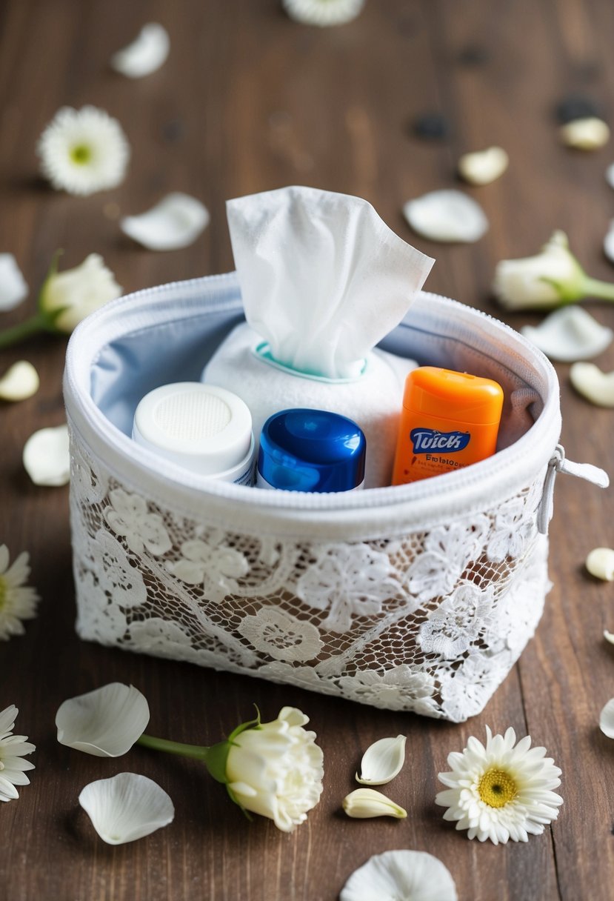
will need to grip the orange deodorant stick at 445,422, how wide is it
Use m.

0.042 metres.

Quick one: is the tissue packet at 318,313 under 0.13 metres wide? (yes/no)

Yes.

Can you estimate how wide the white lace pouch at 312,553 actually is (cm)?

18.4 centimetres.

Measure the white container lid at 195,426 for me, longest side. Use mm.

46 millimetres.

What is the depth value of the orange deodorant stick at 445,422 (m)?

0.589 metres.

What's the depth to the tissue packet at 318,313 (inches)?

24.0 inches.

